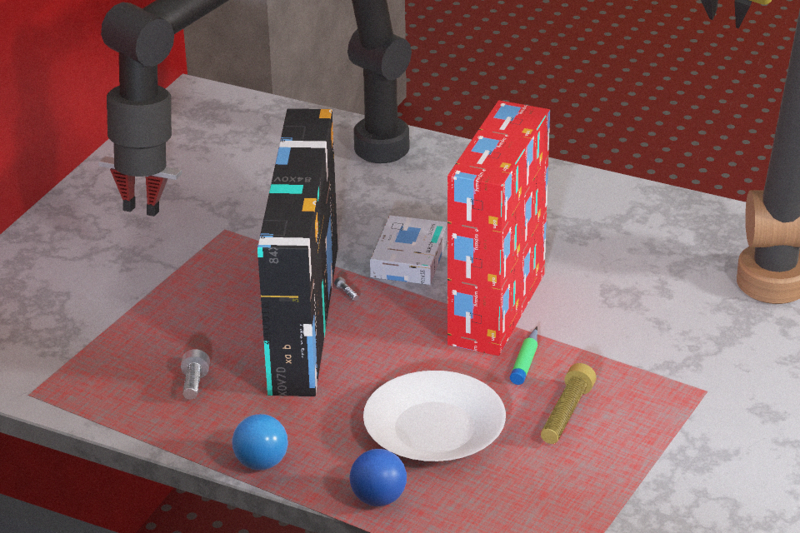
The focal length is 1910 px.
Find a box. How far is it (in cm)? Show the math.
Pixel: (497, 226)
Endpoints: (491, 354), (500, 101)
Apparent span = √((500 − 491)² + (354 − 101)²) = 253 px
Actual span ≈ 27.9 cm
Distance from the camera = focal length × actual span ÷ apparent span = 1910 × 27.9 ÷ 253 = 210.6 cm
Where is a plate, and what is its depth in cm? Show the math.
Pixel: (434, 415)
Endpoints: (363, 415), (505, 415)
Apparent span = 505 − 363 = 142 px
Actual span ≈ 14.7 cm
Distance from the camera = focal length × actual span ÷ apparent span = 1910 × 14.7 ÷ 142 = 197.7 cm
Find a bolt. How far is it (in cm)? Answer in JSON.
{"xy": [346, 288], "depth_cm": 219.5}
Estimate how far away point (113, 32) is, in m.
2.061
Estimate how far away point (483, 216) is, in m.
2.003
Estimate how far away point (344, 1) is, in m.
3.488
